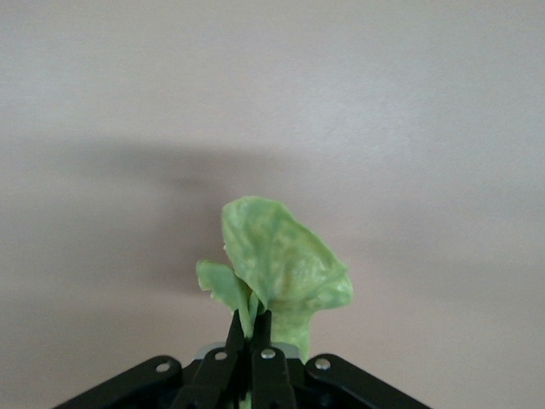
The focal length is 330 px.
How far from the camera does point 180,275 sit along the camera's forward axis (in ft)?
1.062

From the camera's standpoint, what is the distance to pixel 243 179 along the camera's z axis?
303mm

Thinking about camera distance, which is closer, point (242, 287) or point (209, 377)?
point (209, 377)

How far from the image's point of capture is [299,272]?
15.1 centimetres

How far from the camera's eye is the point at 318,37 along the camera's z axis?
0.277m

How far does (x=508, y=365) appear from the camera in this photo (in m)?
0.336

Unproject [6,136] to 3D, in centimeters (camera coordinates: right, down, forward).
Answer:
(-24.6, -6.3, 30.0)

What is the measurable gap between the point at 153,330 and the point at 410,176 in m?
0.294

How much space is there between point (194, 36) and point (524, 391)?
1.564 feet

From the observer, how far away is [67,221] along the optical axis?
1.034 ft

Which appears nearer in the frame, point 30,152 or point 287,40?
point 287,40

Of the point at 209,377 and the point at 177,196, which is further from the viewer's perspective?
the point at 177,196

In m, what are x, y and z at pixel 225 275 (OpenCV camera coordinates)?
(-0.023, 0.032, 0.152)

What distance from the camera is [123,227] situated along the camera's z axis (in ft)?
1.034

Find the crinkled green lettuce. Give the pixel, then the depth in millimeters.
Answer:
(281, 265), 150 millimeters

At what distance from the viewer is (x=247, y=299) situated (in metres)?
0.151

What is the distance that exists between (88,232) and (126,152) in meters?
0.088

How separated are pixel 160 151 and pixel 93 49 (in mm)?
102
